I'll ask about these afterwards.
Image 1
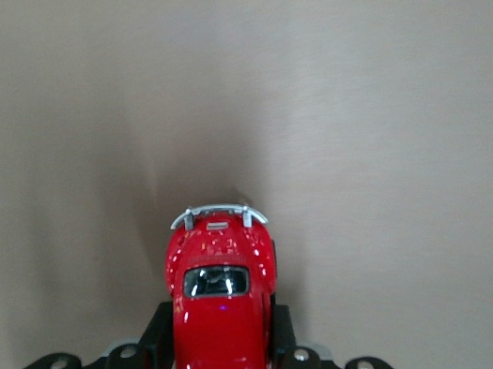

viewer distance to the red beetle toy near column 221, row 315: 131 millimeters.
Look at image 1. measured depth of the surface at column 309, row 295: 172 millimeters.
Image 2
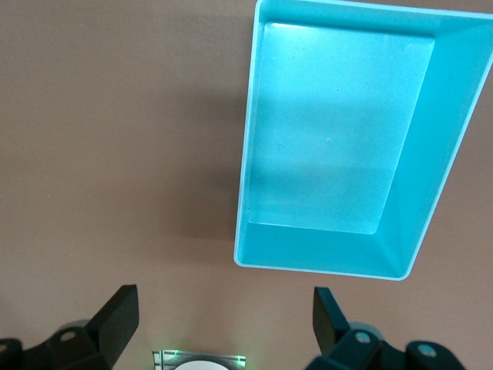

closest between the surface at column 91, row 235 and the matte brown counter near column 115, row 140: The matte brown counter near column 115, row 140.
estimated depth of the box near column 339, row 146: 435 millimeters.
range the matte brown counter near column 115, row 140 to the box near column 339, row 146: 332 millimeters.
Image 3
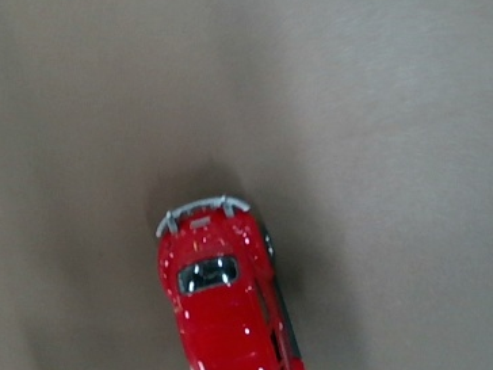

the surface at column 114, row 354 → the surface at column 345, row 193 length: 125 millimeters.
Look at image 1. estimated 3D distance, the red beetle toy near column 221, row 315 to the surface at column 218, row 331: 6 millimeters.
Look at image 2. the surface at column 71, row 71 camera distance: 404 millimeters.
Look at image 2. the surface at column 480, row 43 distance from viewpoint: 305 millimeters.
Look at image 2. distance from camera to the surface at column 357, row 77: 396 millimeters.
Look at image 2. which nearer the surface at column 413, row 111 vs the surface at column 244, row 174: The surface at column 244, row 174.
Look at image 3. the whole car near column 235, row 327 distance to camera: 187 millimeters.
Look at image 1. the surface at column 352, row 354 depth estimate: 177 millimeters.
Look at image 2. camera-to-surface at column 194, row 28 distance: 380 millimeters.
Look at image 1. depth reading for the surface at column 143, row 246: 166 millimeters.
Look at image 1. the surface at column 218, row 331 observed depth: 130 millimeters.
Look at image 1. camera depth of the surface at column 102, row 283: 168 millimeters.
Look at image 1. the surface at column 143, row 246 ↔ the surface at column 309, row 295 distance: 82 millimeters.
